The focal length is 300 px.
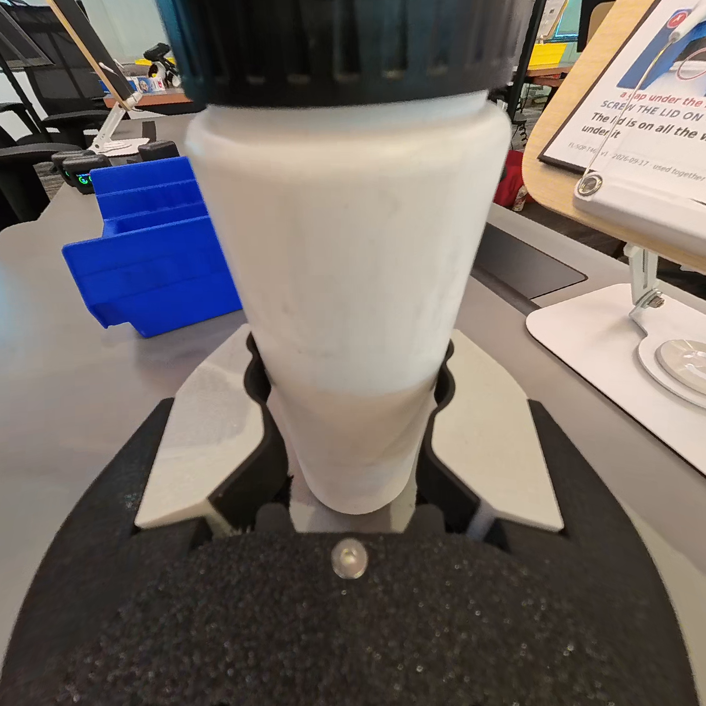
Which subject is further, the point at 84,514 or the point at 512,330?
the point at 512,330

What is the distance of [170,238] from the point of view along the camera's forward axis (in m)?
0.233

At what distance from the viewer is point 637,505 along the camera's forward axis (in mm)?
176

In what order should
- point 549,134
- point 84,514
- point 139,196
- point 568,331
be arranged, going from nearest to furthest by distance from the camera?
point 84,514, point 549,134, point 568,331, point 139,196

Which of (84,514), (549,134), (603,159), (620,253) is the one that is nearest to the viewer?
(84,514)

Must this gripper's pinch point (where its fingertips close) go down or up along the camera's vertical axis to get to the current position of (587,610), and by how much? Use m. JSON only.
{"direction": "down", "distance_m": 0.051}

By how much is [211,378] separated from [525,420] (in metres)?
0.093

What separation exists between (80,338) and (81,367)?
0.151ft

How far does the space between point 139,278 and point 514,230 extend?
1.527 feet

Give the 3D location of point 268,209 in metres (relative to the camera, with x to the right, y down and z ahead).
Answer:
(-0.015, -0.025, 0.052)

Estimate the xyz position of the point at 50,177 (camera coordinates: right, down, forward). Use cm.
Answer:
(-174.1, -101.0, 170.3)

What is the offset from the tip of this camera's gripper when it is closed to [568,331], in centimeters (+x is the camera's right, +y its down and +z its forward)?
(20.1, -1.0, 13.3)

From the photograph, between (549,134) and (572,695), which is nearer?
(572,695)

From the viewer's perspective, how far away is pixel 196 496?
61 millimetres

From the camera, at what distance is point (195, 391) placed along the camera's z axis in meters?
0.088

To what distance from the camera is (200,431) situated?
0.076m

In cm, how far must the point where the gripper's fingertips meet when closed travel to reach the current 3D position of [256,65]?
10.7

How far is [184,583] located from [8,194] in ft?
3.625

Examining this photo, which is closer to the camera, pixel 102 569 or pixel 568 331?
pixel 102 569

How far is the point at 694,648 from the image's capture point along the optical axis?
0.134 metres

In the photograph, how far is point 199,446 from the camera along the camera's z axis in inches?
2.82

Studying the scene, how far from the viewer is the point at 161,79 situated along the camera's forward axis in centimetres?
144.0

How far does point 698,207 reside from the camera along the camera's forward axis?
13.8cm

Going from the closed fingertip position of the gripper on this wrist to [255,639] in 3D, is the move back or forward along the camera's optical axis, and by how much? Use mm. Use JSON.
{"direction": "back", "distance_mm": 102}

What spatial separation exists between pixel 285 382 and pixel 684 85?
253 millimetres

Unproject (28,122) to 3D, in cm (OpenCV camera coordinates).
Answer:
(-187.1, -132.7, 170.6)

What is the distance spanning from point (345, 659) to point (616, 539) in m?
0.054
